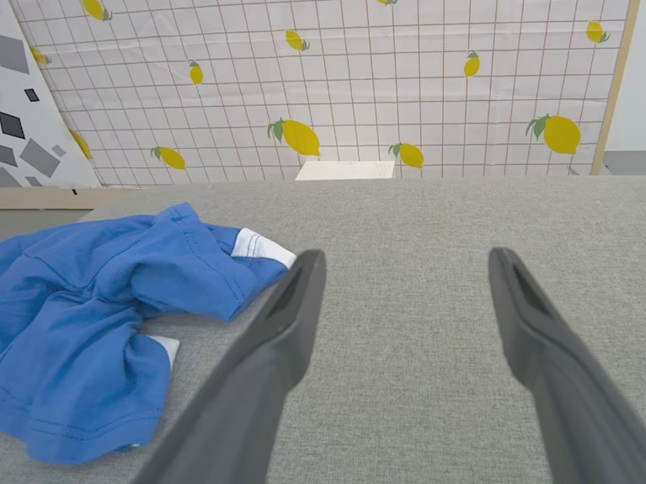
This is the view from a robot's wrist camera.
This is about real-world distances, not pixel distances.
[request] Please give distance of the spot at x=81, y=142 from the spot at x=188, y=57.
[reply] about 40.4 cm
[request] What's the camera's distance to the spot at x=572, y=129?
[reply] about 80.2 cm
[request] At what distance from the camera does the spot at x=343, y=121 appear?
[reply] about 91.7 cm
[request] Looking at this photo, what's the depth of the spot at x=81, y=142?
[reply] about 111.2 cm
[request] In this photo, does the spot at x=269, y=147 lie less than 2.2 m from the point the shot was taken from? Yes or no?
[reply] yes
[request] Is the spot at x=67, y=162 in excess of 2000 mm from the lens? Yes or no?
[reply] no
